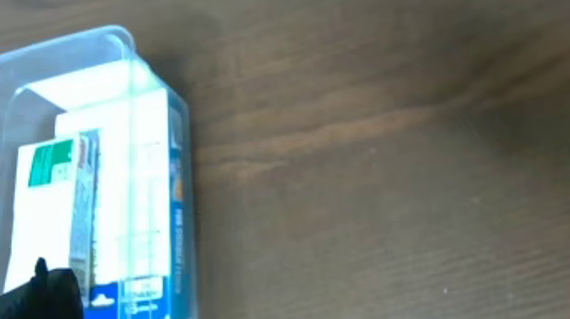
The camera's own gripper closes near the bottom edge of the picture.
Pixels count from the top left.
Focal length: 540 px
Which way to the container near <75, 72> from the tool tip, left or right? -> Left, judging by the image.
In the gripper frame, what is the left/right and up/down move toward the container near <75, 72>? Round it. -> It's 20 cm to the left and 6 cm down.
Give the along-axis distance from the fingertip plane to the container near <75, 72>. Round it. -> 30 cm from the fingertips.
